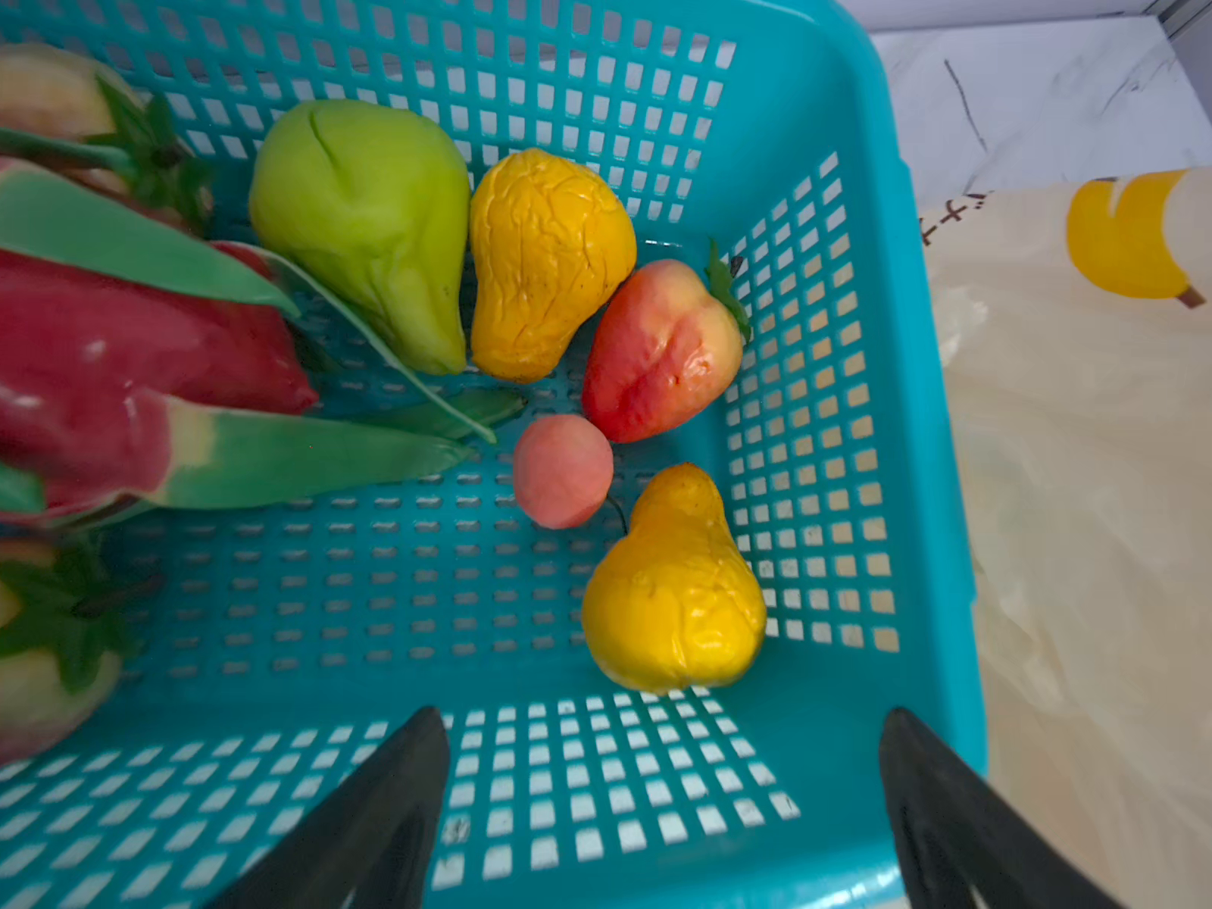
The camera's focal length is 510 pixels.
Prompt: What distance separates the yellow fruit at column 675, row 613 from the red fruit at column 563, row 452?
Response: 70 mm

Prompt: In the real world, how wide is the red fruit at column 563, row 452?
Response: 37 mm

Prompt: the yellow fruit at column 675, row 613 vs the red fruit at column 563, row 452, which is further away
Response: the red fruit

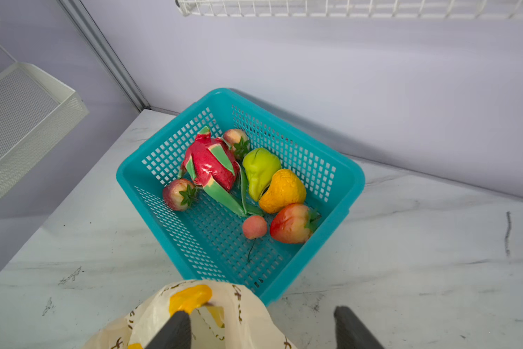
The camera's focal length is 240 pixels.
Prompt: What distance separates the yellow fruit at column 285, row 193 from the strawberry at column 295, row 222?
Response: 48 mm

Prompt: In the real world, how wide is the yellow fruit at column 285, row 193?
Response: 54 mm

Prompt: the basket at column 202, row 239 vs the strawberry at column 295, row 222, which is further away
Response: the basket

